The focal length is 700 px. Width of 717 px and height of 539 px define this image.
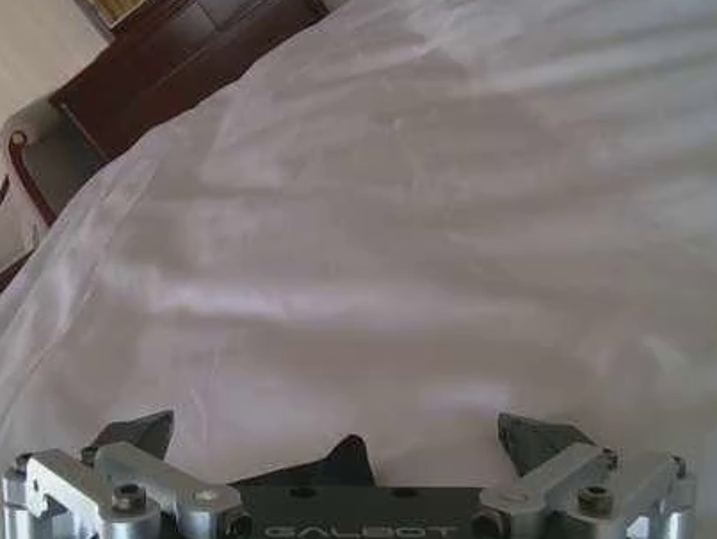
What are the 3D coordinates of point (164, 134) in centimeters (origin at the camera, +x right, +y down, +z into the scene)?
(-34.6, -24.1, 121.7)

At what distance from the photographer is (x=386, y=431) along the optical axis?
250mm

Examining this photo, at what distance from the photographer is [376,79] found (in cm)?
64.0

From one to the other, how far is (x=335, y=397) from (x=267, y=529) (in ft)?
0.54

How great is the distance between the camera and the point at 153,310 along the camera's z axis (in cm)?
48.6

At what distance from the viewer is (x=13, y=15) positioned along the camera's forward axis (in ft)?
10.14

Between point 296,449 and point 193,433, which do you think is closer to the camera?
point 296,449

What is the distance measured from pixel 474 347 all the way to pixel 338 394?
60mm

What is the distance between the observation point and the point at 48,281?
811 millimetres

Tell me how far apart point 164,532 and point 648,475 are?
0.09 metres

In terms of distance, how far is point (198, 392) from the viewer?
1.170 feet

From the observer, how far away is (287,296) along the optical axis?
1.247 feet

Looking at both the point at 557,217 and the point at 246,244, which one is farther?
the point at 246,244

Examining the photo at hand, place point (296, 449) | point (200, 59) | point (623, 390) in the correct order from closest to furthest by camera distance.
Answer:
point (623, 390) → point (296, 449) → point (200, 59)

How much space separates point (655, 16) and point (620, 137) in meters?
0.12

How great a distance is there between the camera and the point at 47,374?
0.49 m

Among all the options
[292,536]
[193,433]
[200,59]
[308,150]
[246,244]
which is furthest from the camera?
[200,59]

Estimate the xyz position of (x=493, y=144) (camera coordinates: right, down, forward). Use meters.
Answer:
(0.073, -0.068, 0.386)

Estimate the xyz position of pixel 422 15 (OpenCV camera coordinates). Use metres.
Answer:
(0.066, -0.266, 0.731)

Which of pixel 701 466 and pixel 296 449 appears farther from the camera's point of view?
pixel 296 449

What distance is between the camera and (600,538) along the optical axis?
0.11 metres

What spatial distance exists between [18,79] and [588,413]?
358.6cm

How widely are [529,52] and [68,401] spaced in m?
0.37
